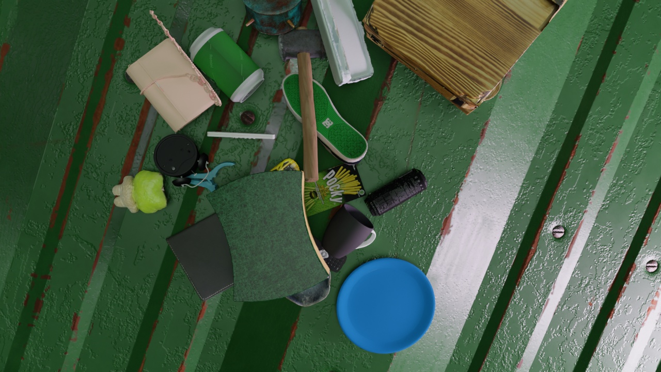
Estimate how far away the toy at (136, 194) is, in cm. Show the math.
Edge pixels: (112, 191), (164, 191)
Real size parallel to the image plane ~ 11.0 cm
Apparent size = 164 - 112 = 52 px
Focal length ~ 470 px
Depth = focal length * real size / apparent size = 470 * 11.0 / 52 = 99.4 cm
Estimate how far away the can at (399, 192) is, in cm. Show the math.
Edge pixels: (368, 208), (425, 176)
Real size parallel to the image plane ~ 14.1 cm
Apparent size = sqrt((425 - 368)**2 + (208 - 176)**2) = 65 px
Depth = focal length * real size / apparent size = 470 * 14.1 / 65 = 102.0 cm
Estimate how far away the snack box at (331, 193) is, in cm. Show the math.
Edge pixels: (304, 202), (361, 180)
Real size parallel to the image plane ~ 13.3 cm
Apparent size = sqrt((361 - 304)**2 + (202 - 180)**2) = 61 px
Depth = focal length * real size / apparent size = 470 * 13.3 / 61 = 102.5 cm
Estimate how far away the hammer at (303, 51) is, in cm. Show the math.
Edge pixels: (289, 31), (318, 179)
Real size parallel to the image plane ~ 29.7 cm
Apparent size = sqrt((318 - 289)**2 + (179 - 31)**2) = 151 px
Depth = focal length * real size / apparent size = 470 * 29.7 / 151 = 92.4 cm
